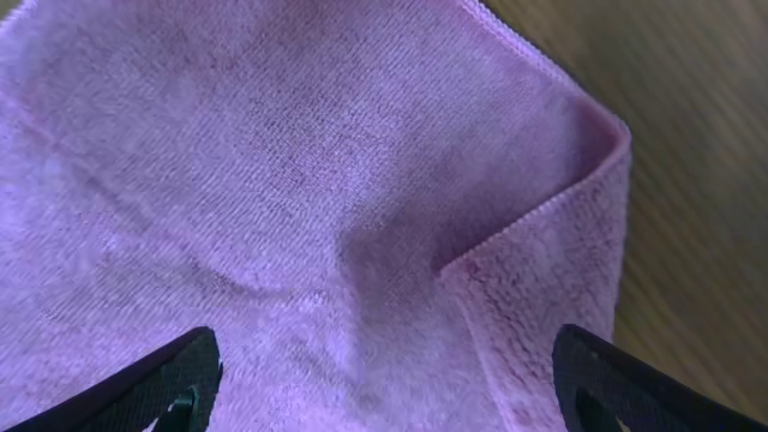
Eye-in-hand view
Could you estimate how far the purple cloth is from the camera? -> 0.154 metres
